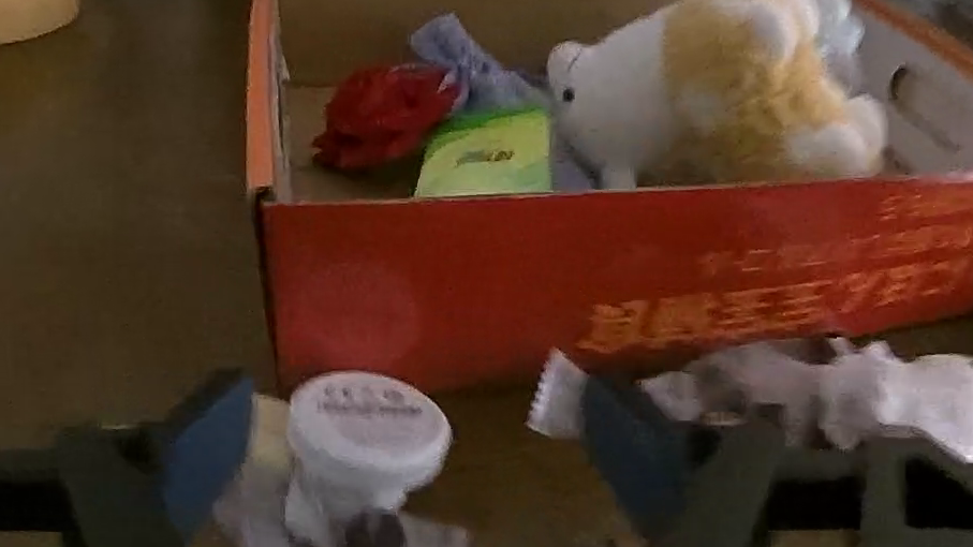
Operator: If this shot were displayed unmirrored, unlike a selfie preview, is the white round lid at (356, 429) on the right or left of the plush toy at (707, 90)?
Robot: left
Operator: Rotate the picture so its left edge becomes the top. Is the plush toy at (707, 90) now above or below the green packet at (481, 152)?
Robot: below
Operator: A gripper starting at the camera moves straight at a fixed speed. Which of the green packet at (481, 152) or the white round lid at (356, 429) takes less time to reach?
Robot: the white round lid
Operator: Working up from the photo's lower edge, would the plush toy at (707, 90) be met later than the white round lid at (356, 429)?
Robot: yes
